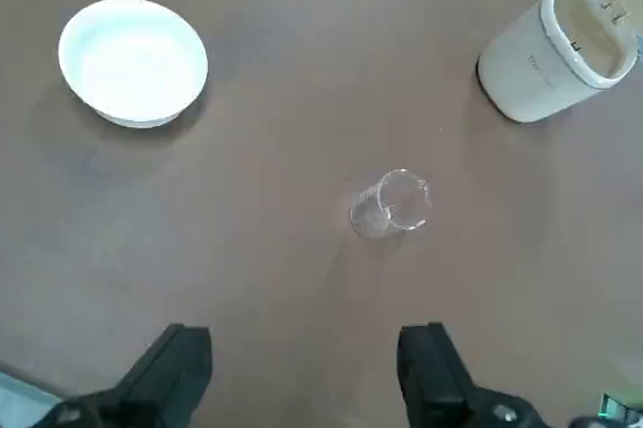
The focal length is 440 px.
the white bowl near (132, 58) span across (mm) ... 118
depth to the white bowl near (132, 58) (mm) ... 403
